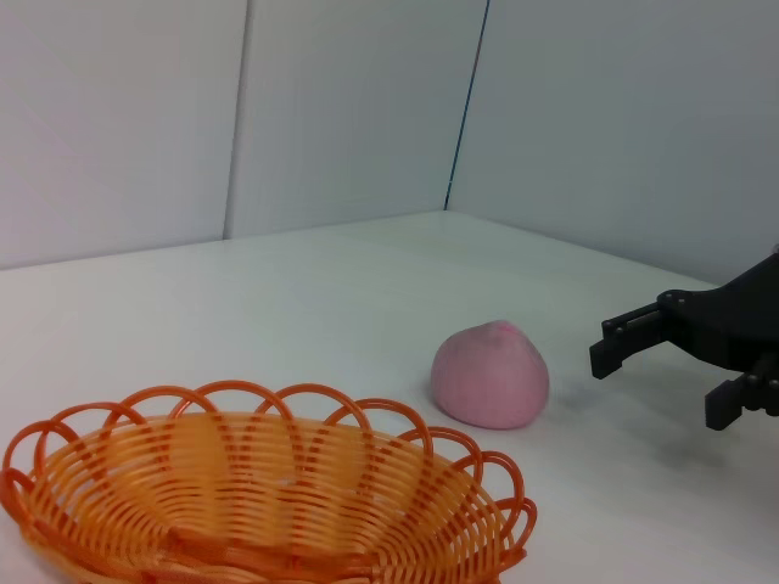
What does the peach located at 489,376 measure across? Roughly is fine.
about 6 cm
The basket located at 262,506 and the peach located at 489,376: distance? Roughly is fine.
about 14 cm
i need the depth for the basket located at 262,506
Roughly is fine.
about 28 cm
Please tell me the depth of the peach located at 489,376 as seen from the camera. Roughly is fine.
about 38 cm
